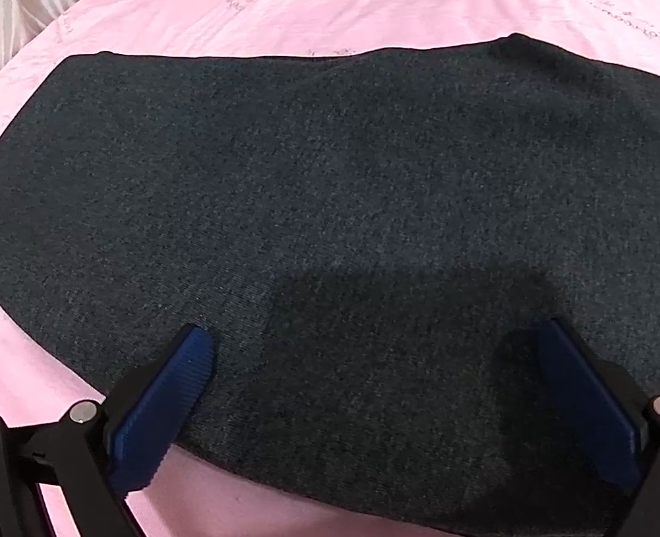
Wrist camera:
> The point at [281, 53] is it farther from camera than the point at [136, 510]?
yes
> If you measured from the camera, would the point at [604, 380] or the point at [644, 245] be closer?
the point at [604, 380]
> What's the distance from my viewpoint to the point at [384, 322]? (in cm)
12.1 centimeters
> depth of the point at [510, 495]
(in cm)
8.8 centimeters
> Estimate depth: the point at [457, 258]. (in cm)
12.6 centimeters
> Estimate the true distance between the point at [136, 510] and the point at [510, 495]. (in cm)
11.5 centimeters
